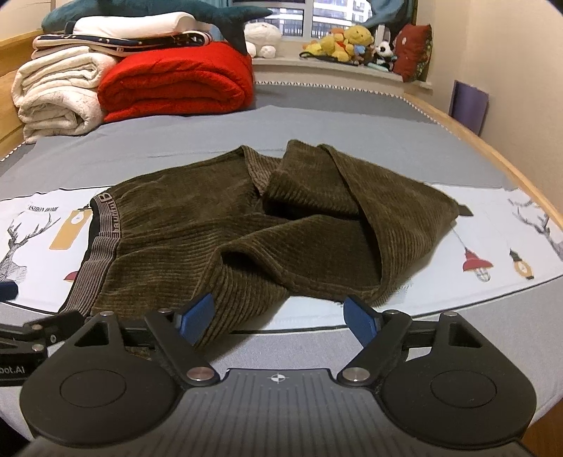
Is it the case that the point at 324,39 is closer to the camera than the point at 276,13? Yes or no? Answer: yes
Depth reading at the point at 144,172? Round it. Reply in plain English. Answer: It's roughly 0.5 m from the lens.
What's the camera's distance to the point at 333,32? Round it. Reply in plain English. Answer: About 1.4 m.
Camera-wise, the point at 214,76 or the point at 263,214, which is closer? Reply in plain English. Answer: Looks like the point at 263,214.
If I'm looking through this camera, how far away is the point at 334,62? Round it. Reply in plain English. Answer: Estimated at 1.2 m.
